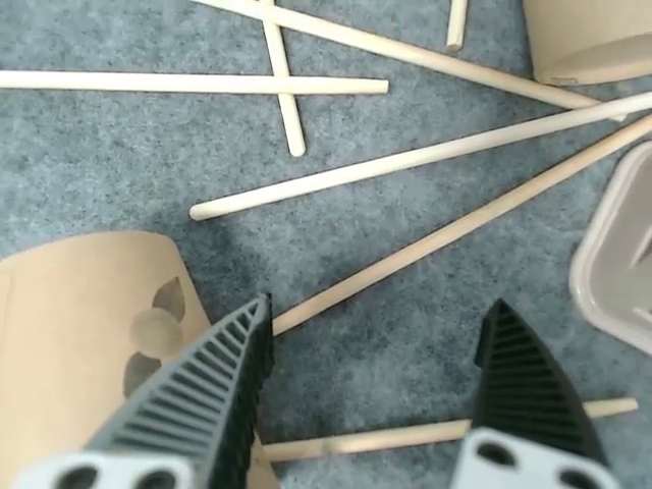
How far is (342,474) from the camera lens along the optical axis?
160 millimetres

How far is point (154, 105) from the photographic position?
0.159 metres

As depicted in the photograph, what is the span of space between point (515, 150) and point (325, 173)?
0.229 ft

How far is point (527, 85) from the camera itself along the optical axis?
16.6cm

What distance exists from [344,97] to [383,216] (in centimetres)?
4.5

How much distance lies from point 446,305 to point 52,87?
157 mm

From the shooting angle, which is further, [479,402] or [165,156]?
[165,156]

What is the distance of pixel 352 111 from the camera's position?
167 mm

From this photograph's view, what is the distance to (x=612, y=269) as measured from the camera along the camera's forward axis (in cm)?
15.7

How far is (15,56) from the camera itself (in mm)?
159

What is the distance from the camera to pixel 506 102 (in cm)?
16.9

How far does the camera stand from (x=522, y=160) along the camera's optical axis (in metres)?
0.168

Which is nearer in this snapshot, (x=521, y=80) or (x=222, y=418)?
(x=222, y=418)

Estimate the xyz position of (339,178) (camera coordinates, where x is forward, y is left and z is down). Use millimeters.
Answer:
(166, -5, -25)

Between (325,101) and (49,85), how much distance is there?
0.311 ft

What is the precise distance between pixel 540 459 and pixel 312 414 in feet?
0.342

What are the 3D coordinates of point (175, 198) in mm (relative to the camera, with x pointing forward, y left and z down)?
(160, 52, -17)

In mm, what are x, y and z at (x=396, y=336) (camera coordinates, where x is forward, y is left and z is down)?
(167, -26, 33)

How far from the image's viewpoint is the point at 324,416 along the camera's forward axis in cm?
16.6

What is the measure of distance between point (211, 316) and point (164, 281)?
0.041m

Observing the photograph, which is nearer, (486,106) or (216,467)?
(216,467)
